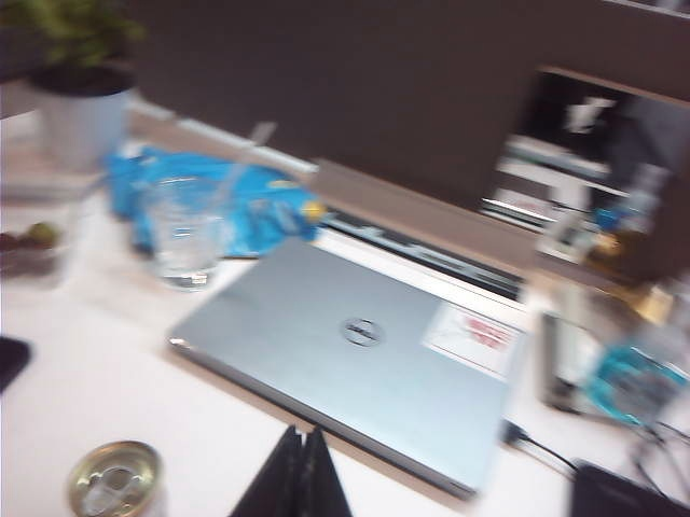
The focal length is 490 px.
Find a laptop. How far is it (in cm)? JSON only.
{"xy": [403, 372], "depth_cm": 48.5}
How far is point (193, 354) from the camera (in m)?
0.47
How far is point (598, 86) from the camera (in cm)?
59.9
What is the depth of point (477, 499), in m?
0.41
